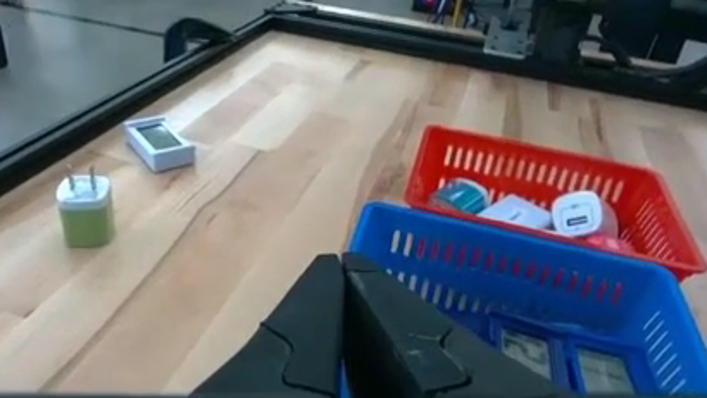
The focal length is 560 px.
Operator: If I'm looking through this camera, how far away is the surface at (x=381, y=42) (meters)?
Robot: It's about 0.725 m away.
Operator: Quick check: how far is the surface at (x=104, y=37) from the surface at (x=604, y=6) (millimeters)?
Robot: I'd say 3009 mm.
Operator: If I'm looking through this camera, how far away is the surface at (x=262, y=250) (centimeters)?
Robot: That's 35.0 cm.
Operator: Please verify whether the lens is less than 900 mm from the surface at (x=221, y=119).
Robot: Yes
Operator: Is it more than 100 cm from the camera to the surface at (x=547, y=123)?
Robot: No
